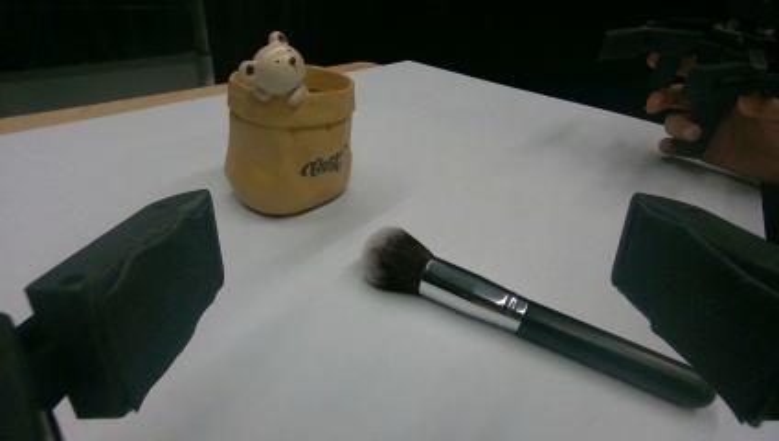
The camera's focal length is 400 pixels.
Camera-wise, the white table sheet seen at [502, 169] or the black handle seen at [553, 329], which is closer?
A. the black handle
B. the white table sheet
A
From this photo, how wide is the black handle seen at [553, 329]? In m, please.
0.016 m
How far into the scene is the black-handled makeup brush, counting from the camera?
A. 0.200 m
B. 0.110 m
A
